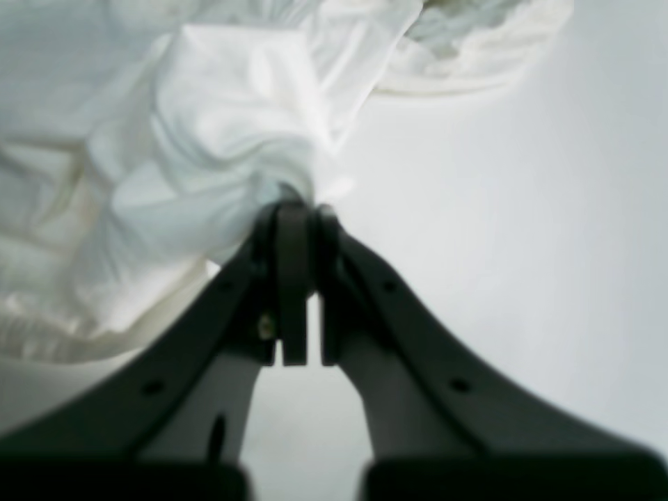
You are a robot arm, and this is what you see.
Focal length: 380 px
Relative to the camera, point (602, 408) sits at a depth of 213 millimeters.
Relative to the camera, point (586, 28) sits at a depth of 347 millimeters.
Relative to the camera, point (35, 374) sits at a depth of 197 millimeters.
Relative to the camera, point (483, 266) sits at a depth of 245 millimeters.
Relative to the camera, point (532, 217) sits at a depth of 263 millimeters.
